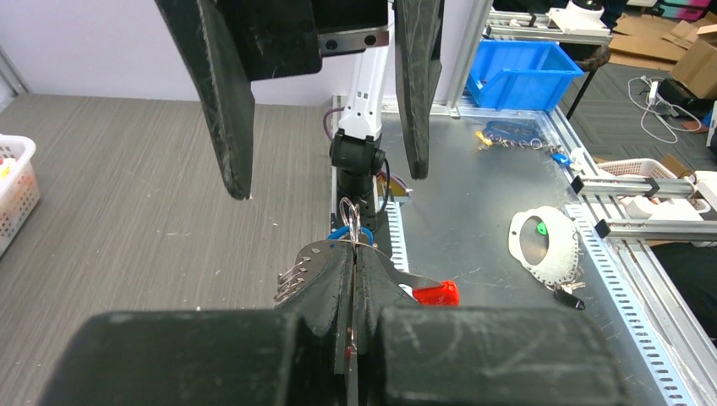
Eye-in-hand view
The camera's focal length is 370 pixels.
Please compute the straight-line distance between the spot at pixel [415, 19] and the spot at pixel [674, 87]. Use centimeters. about 355.7 cm
Range to the spot at pixel [415, 19] (centimeters)? about 12.9 cm
Tell me the distance from the viewpoint to the spot at pixel [177, 377]. Use centimeters. about 3.1 cm
What depth would a depth sensor at the camera report for the spot at pixel [509, 251] (centimeters)? about 64.3 cm
What's the as-the-crow-flies distance from the spot at pixel [509, 251] to the spot at pixel [287, 38] (centimeters)? about 58.1 cm
Find the depth of the spot at pixel [674, 87]. Use centimeters. about 269.0 cm
Please determine how far apart the spot at pixel [640, 23] and the spot at pixel [606, 241] are. Use centimeters. about 432.2 cm
